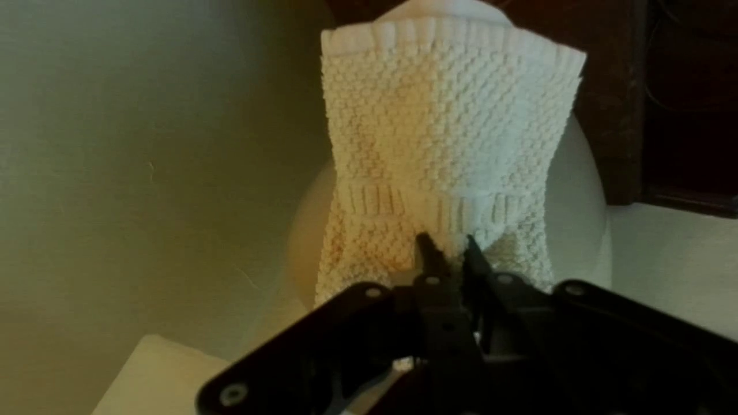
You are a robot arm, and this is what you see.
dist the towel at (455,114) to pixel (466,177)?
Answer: ~22 mm
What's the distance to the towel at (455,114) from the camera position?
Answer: ~145 mm
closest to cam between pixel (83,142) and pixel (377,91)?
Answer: pixel (377,91)
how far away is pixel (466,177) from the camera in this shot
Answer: ~151 mm
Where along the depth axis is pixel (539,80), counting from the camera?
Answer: ~148 mm
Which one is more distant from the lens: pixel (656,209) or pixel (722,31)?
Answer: pixel (656,209)
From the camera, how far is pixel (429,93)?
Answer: ~144 mm
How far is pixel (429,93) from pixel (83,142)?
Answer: ~367 mm
